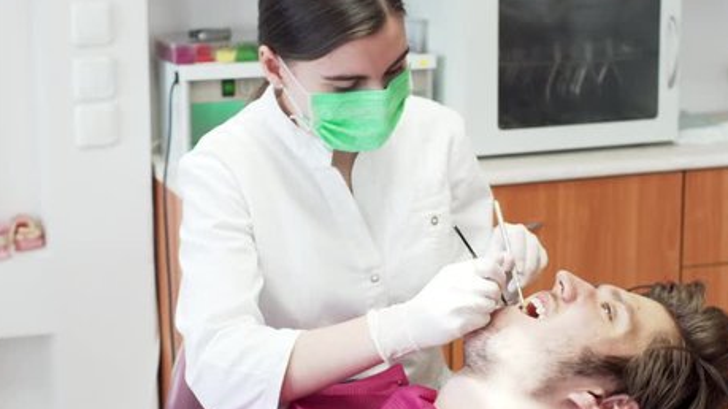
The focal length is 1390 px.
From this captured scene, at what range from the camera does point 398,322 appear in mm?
1805

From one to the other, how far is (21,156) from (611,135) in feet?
4.46

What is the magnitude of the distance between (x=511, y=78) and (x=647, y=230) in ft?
1.53

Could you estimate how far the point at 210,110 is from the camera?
9.96 feet

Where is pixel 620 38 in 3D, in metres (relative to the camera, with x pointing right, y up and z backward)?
(0.60, 0.39, -3.25)

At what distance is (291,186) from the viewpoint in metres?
2.03

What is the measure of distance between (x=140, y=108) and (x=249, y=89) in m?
0.24

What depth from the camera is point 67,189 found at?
303 centimetres

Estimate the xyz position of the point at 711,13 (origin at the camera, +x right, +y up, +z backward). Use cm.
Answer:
(92, 51, -369)

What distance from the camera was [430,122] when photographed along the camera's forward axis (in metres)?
2.15

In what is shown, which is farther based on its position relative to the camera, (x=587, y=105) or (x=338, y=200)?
(x=587, y=105)

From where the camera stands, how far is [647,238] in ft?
10.4

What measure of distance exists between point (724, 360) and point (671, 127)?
1.45 m

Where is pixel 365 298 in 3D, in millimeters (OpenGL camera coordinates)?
(2, -140, -2058)

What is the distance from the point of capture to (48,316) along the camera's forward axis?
3.09 metres

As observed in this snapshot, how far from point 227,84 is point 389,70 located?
114 centimetres

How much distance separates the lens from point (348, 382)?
1982mm

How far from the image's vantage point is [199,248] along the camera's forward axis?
1930mm

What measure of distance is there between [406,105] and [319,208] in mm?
245

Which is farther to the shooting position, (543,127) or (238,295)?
(543,127)
